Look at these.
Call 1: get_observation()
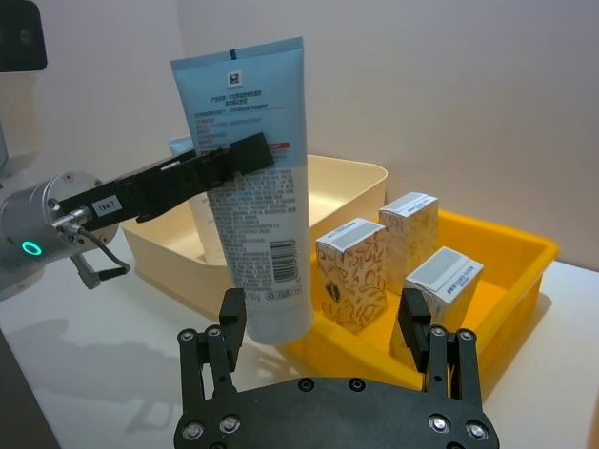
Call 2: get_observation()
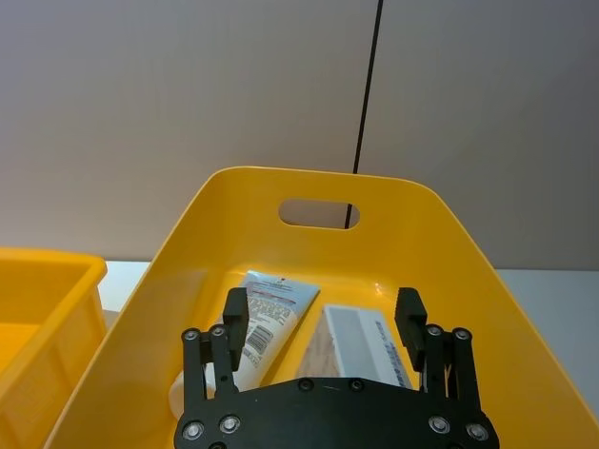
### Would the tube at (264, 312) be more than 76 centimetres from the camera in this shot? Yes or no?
No.

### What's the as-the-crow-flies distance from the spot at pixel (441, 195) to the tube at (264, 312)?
21.7 centimetres.

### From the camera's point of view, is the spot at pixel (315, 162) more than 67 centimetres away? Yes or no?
No.

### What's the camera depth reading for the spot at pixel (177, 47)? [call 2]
30.4 centimetres.

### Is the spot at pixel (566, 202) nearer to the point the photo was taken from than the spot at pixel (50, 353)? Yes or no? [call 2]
No.

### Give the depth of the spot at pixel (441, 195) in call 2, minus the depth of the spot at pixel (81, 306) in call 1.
-6.7 centimetres.

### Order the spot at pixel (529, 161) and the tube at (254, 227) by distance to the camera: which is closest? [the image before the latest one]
The tube at (254, 227).

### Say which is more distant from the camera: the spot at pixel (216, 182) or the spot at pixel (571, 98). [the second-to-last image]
The spot at pixel (571, 98).

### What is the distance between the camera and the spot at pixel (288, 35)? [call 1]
61.1 centimetres.

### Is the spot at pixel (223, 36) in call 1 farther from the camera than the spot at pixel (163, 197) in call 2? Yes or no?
Yes.

